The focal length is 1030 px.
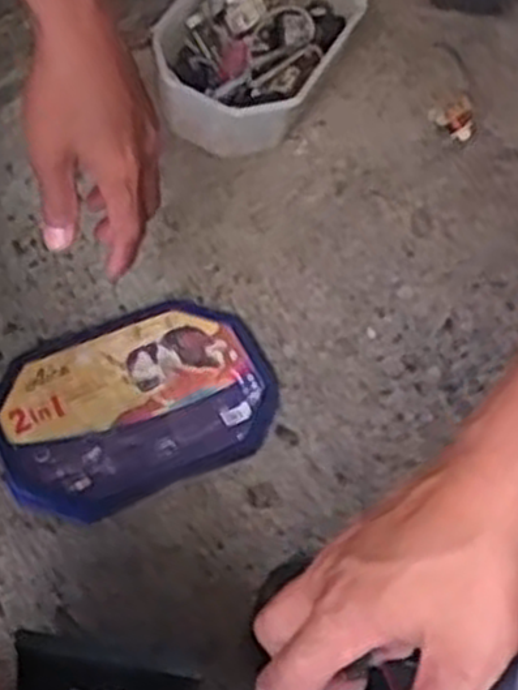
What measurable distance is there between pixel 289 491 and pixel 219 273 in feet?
0.559

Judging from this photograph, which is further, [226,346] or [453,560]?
[226,346]

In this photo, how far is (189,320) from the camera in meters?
0.699

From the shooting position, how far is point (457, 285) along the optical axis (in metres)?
0.756

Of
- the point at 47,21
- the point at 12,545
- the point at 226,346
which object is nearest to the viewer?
the point at 47,21

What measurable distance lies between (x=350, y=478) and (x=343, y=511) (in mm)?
27

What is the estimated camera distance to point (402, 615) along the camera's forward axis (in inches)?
15.43

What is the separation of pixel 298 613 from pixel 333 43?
1.593 ft

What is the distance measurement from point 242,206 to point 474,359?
7.78 inches

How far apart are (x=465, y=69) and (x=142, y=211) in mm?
391

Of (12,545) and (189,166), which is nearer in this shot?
(12,545)

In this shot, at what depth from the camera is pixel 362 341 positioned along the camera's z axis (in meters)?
0.725

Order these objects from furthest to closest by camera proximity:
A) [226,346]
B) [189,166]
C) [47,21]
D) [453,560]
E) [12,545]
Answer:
[189,166] > [226,346] > [12,545] > [47,21] > [453,560]

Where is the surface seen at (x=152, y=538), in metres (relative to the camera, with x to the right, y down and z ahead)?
(-0.066, 0.118, 0.621)

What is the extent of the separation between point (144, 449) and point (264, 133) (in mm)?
274

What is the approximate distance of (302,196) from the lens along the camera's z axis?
30.55 inches

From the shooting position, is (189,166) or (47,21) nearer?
(47,21)

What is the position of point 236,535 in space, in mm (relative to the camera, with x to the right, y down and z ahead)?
(-14, 119, 638)

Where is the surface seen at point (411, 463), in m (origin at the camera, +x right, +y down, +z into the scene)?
(0.097, 0.078, 0.678)

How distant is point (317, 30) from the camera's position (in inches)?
31.23

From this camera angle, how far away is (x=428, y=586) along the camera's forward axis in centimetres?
38.9

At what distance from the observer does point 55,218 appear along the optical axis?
1.854 ft

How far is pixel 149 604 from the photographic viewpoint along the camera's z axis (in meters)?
0.606
